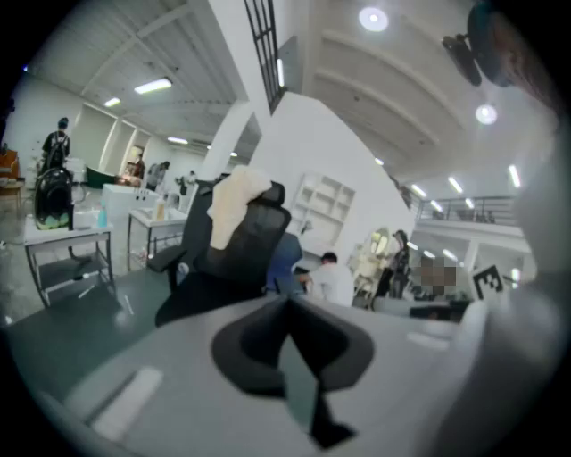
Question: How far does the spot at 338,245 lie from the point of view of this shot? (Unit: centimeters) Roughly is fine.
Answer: 268 centimeters, roughly.

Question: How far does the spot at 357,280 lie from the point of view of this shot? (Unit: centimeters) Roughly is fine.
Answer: 247 centimeters, roughly.

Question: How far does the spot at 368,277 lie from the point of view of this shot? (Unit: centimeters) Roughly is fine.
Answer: 237 centimeters, roughly.

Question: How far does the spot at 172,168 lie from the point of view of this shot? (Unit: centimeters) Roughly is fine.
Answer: 463 centimeters, roughly.

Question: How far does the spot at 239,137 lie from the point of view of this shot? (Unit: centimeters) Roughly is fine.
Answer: 332 centimeters, roughly.

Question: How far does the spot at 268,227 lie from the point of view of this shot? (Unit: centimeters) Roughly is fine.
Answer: 85 centimeters, roughly.

